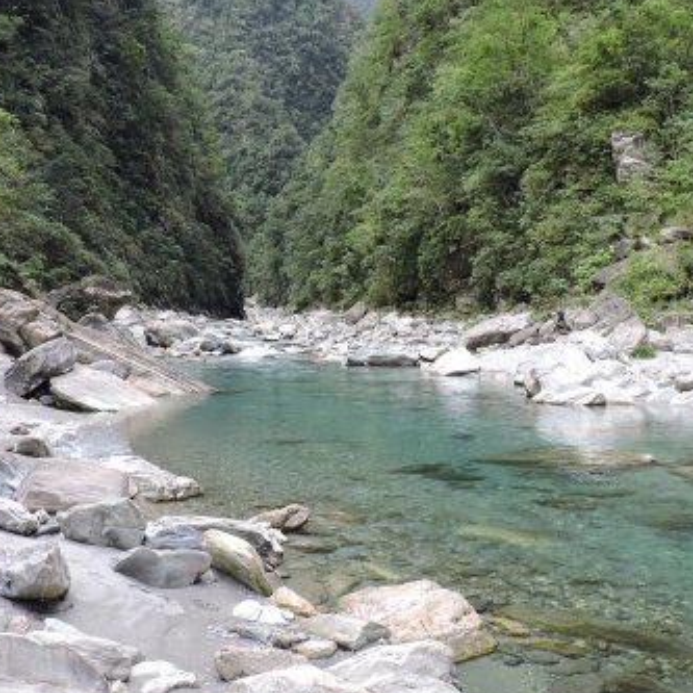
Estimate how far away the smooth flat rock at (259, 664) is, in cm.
357.4
